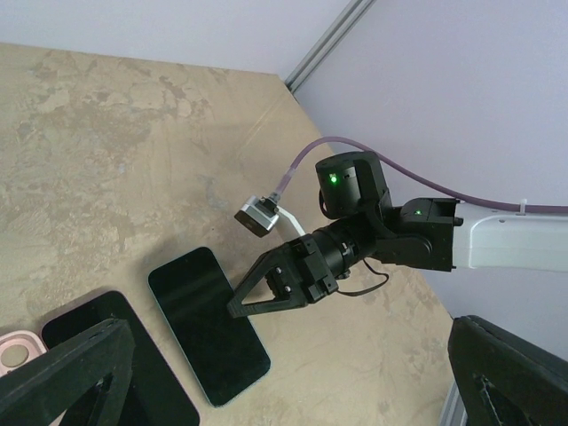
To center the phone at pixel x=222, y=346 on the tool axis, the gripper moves 6.7 cm left and 20.0 cm down.
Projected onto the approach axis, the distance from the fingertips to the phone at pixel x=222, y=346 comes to 18.6 cm.
